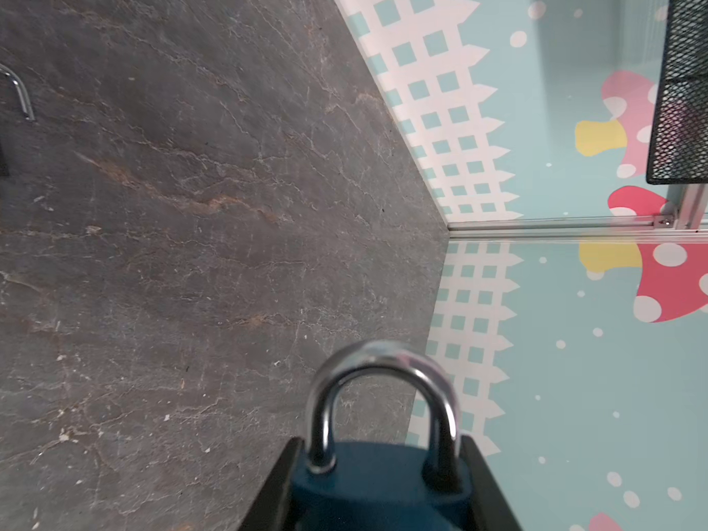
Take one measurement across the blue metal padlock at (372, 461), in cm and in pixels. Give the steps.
Physical size ≈ 3.4 cm
Endpoints: (305, 461), (461, 461)
Apparent size = 461 - 305 = 156 px
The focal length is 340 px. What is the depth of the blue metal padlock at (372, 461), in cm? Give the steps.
Distance = focal length × physical size / apparent size = 340 × 3.4 / 156 = 7.4 cm
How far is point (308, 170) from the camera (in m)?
0.405
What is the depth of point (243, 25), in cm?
32.5
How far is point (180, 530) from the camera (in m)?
0.286
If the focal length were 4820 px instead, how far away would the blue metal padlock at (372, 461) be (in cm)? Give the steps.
Distance = focal length × physical size / apparent size = 4820 × 3.4 / 156 = 105.1 cm
